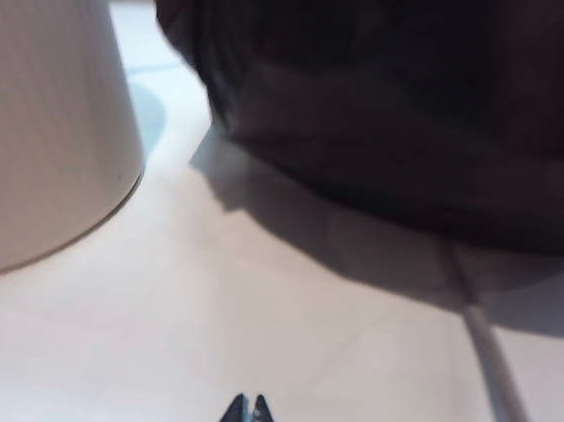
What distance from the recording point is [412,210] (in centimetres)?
24.6

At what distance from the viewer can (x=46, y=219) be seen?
274 millimetres

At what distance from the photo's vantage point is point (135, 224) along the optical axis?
0.304 meters

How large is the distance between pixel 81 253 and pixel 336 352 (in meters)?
0.171

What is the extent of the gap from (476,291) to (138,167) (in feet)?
0.800

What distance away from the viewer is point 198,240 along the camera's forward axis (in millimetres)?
286

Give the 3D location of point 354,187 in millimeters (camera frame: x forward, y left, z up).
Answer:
(251, -40, 13)

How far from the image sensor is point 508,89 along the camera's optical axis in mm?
142

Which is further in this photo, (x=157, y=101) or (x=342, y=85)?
(x=157, y=101)

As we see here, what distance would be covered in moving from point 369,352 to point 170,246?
13.8cm

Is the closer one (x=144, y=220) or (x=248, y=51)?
(x=248, y=51)

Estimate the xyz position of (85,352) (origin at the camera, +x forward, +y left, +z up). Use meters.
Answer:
(0.229, 0.098, -0.071)

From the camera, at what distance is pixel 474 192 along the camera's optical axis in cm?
18.7

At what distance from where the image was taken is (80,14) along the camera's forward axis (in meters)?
0.253

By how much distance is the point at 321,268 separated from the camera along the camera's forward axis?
25.9 centimetres

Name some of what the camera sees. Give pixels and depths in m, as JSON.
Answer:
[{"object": "bag", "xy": [404, 101], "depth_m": 0.159}, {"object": "can", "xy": [34, 131], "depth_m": 0.246}]

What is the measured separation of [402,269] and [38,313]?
0.202m

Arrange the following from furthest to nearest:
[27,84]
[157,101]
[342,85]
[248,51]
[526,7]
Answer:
[157,101] → [27,84] → [248,51] → [342,85] → [526,7]
